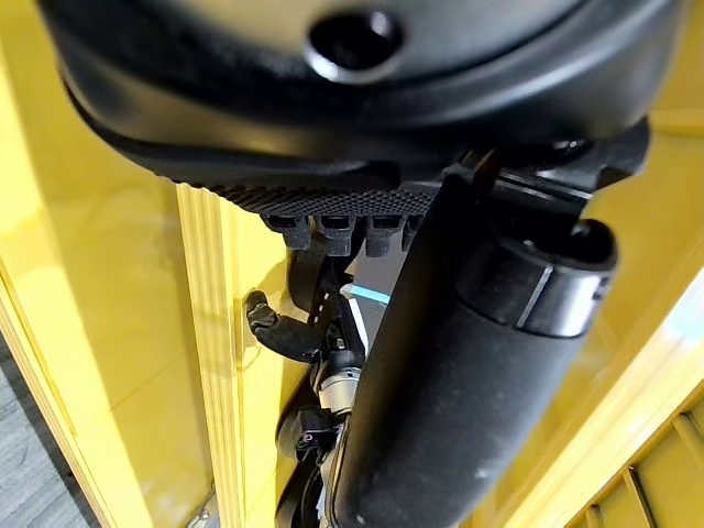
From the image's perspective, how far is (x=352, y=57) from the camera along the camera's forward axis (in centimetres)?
5.1

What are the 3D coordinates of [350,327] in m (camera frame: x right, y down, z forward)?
(-0.018, 0.055, 0.371)

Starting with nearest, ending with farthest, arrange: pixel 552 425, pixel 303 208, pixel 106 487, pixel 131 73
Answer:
1. pixel 131 73
2. pixel 303 208
3. pixel 552 425
4. pixel 106 487

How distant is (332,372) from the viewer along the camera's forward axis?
1.153 ft

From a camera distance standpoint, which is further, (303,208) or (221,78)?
(303,208)

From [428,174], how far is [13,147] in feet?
2.026

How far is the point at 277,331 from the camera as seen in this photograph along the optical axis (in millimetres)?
372

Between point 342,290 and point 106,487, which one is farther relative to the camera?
point 106,487

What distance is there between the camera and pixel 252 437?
0.518 metres

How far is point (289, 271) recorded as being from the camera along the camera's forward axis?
0.460 meters

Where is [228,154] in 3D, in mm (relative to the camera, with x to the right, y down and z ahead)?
(-29, -26, 70)

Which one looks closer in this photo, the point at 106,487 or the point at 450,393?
the point at 450,393

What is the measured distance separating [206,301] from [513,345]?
39.2 centimetres

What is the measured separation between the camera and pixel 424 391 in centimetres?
7.7

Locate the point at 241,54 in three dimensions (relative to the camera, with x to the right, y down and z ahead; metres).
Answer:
(-0.021, -0.037, 0.055)

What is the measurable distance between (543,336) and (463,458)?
4.0 cm

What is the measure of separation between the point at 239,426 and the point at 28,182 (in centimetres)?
45.0

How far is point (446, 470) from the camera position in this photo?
86 millimetres

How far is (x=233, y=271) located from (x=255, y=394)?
214mm

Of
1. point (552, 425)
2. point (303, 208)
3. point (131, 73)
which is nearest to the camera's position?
point (131, 73)

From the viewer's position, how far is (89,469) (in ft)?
2.234

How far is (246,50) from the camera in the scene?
0.055 meters

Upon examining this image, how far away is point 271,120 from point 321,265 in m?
0.375
